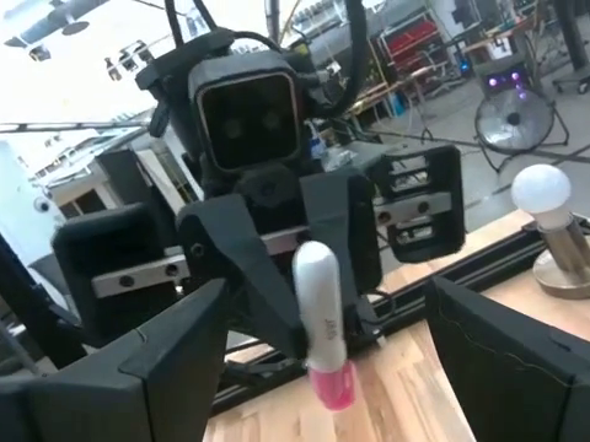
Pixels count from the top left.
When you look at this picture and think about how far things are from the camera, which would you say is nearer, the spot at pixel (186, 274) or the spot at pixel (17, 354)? the spot at pixel (186, 274)
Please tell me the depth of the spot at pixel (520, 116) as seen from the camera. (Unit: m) 3.12 meters
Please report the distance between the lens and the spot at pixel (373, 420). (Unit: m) 0.45 meters
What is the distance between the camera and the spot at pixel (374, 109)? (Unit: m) 4.84 meters
